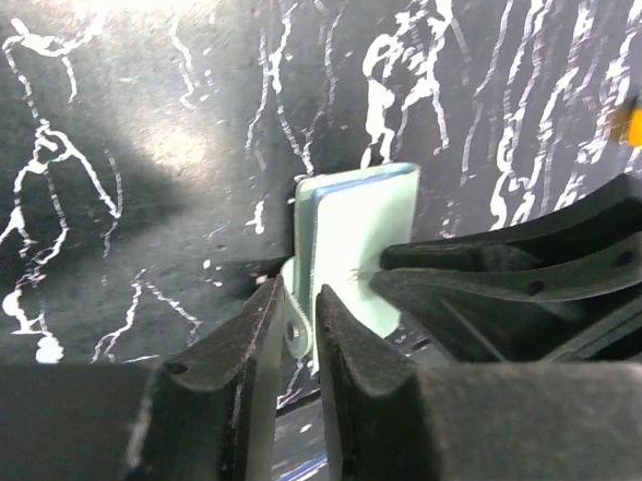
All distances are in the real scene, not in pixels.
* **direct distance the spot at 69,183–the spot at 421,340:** 28.1 cm
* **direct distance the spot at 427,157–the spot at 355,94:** 7.4 cm
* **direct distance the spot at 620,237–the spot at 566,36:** 18.8 cm
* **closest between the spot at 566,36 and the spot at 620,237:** the spot at 620,237
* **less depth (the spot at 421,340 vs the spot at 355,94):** the spot at 355,94
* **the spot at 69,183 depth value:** 14.4 cm
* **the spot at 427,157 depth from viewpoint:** 26.0 cm
